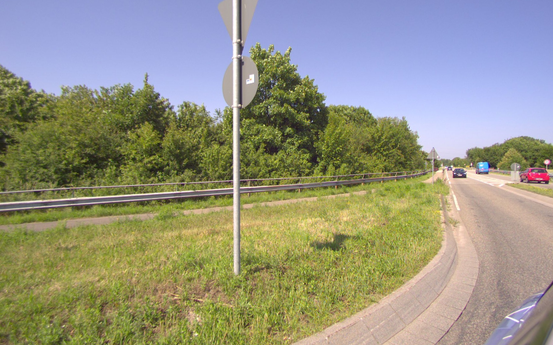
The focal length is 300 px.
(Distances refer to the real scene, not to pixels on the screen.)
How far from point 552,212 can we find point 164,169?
15936 millimetres

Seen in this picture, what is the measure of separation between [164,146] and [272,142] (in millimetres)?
8698

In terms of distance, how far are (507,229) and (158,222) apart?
9.59 meters

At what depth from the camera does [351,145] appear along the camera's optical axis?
3001 cm

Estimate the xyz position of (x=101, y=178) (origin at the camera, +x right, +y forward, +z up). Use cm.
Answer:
(-855, 1452, -26)

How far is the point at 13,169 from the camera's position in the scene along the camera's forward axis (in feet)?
37.6

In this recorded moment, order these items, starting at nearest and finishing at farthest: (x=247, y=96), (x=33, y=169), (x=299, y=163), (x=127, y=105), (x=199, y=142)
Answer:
1. (x=247, y=96)
2. (x=33, y=169)
3. (x=127, y=105)
4. (x=199, y=142)
5. (x=299, y=163)

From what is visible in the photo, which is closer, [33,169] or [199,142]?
[33,169]

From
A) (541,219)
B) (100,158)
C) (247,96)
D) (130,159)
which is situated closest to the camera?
(247,96)

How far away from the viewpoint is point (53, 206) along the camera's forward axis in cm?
1107

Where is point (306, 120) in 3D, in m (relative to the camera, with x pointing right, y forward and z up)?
(2.84, 28.33, 4.82)

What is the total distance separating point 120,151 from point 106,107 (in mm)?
5730

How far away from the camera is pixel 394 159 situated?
33096mm

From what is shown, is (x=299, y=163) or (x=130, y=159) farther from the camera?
(x=299, y=163)

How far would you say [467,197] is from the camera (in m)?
14.8

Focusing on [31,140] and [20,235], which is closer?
[20,235]

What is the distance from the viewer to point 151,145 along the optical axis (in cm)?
1601

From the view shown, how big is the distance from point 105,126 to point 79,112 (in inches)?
74.5

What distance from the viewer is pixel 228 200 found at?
49.7 ft

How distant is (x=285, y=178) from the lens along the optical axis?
17.8 meters

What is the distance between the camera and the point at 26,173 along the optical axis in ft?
42.2

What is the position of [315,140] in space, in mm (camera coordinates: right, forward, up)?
(3326, 25031, 2628)

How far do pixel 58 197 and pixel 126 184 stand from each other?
8.44 feet
